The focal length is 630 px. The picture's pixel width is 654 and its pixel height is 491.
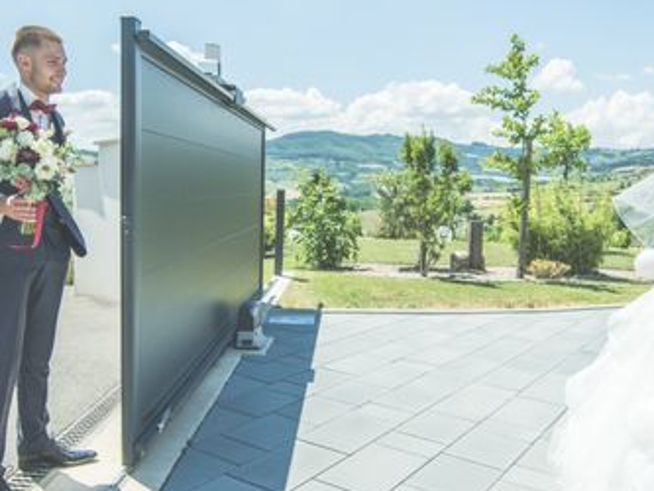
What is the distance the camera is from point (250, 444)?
387cm

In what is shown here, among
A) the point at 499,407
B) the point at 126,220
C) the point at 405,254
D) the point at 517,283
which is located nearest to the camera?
the point at 126,220

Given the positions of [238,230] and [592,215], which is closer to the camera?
[238,230]

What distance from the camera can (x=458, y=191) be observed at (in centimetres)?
1278

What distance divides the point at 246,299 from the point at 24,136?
4843mm

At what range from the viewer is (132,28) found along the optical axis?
310 centimetres

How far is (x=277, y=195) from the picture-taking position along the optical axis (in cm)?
1080

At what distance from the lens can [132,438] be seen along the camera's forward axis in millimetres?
3370

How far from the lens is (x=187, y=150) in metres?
4.40

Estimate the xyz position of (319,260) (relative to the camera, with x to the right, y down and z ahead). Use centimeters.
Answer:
(-20, 33, 1377)

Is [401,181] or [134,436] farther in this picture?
[401,181]

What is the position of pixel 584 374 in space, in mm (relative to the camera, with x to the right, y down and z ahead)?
(1608, 813, 4051)

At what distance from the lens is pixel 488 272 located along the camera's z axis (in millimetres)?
14194

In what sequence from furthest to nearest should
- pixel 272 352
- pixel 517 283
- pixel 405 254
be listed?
pixel 405 254, pixel 517 283, pixel 272 352

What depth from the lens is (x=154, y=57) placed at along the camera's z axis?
3.54 metres

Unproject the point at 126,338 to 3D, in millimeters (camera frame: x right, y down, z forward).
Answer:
(-1052, 489, 3259)

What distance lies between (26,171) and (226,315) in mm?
3665

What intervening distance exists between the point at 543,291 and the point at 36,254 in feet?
31.8

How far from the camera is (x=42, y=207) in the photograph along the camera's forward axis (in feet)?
9.36

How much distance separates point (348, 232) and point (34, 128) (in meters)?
11.3

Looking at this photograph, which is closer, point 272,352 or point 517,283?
point 272,352

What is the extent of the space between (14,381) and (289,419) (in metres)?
1.94

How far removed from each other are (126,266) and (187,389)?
169 cm
